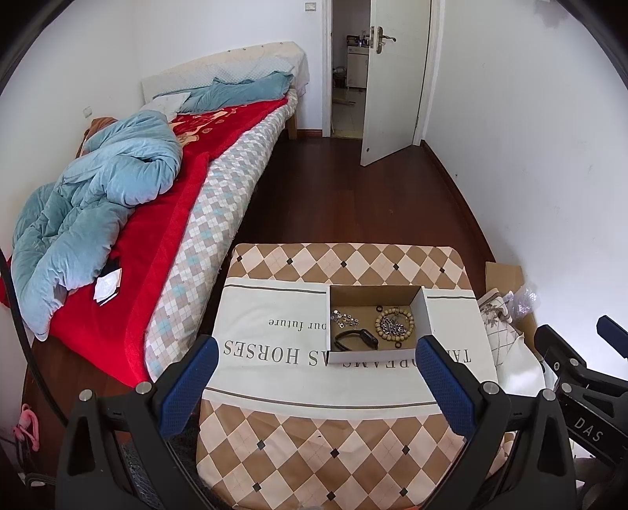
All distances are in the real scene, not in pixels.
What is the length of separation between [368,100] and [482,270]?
4.072 ft

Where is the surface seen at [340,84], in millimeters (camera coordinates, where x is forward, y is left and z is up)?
(3586, -460, 3436)

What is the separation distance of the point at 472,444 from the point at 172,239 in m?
0.646

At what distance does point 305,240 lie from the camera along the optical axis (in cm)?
120.8

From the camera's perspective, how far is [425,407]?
1.121 ft

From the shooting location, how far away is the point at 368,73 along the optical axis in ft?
3.596

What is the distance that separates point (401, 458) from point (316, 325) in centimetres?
29.9

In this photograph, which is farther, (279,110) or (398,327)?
(279,110)

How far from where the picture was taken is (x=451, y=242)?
120.9cm

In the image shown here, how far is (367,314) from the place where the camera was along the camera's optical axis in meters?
0.461

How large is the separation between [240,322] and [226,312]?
0.130ft

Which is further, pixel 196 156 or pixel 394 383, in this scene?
pixel 196 156

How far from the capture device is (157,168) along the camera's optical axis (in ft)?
1.840

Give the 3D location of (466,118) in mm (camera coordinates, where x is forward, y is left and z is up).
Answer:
(1134, -994, 975)

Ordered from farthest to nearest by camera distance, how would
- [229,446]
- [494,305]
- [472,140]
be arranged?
[472,140], [494,305], [229,446]

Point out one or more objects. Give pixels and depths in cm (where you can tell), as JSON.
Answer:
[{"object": "open door", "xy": [393, 79], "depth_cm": 124.5}, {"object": "black wristband", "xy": [355, 339], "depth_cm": 42.7}, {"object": "wooden bead bracelet", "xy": [395, 326]}, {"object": "small open cardboard box", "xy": [426, 314], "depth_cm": 38.6}, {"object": "red blanket", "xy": [157, 235], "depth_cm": 53.2}, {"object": "checked cloth", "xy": [314, 432], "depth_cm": 32.7}]

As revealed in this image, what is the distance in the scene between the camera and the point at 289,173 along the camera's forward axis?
160.2cm

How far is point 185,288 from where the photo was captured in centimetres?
48.8
